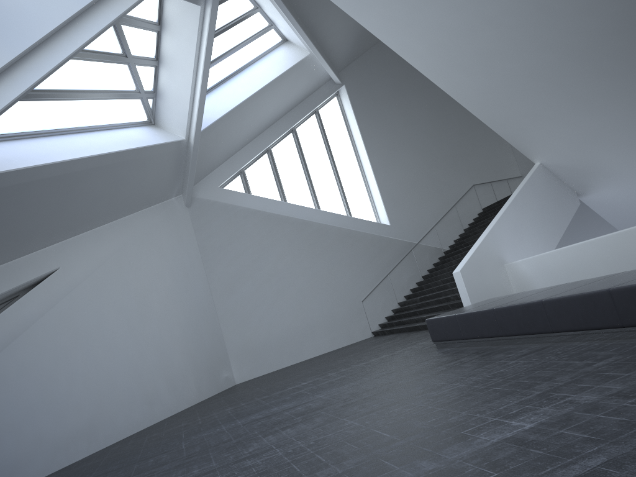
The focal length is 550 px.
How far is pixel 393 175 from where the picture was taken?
2167 centimetres

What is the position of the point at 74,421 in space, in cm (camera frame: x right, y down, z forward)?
(-444, 333, 1004)

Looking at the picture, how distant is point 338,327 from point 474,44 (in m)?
10.0

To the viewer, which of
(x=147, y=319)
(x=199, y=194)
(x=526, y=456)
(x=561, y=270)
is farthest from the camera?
(x=199, y=194)

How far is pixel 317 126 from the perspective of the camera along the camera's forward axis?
21252mm

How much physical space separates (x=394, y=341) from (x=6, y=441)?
359 inches

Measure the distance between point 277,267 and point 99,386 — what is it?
26.0ft

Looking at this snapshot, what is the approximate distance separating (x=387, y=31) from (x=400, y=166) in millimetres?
9002

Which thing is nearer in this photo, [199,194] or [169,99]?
[169,99]

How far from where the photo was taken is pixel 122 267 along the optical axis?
12.9m

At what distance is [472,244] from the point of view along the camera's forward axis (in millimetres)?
19101

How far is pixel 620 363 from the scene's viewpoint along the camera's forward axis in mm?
4986

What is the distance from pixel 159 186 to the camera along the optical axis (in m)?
15.1

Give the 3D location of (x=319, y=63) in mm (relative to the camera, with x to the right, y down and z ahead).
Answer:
(56, -6292, 19822)

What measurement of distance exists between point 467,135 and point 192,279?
14.6m

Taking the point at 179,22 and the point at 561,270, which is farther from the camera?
the point at 179,22

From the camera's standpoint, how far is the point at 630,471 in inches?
109

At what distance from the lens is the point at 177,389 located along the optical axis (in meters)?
13.4

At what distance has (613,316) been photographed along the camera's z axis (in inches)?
236

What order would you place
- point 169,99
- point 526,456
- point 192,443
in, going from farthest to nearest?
point 169,99, point 192,443, point 526,456

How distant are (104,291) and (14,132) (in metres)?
3.70

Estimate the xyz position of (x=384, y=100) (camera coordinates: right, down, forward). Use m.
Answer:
(2.71, -5.66, 22.55)
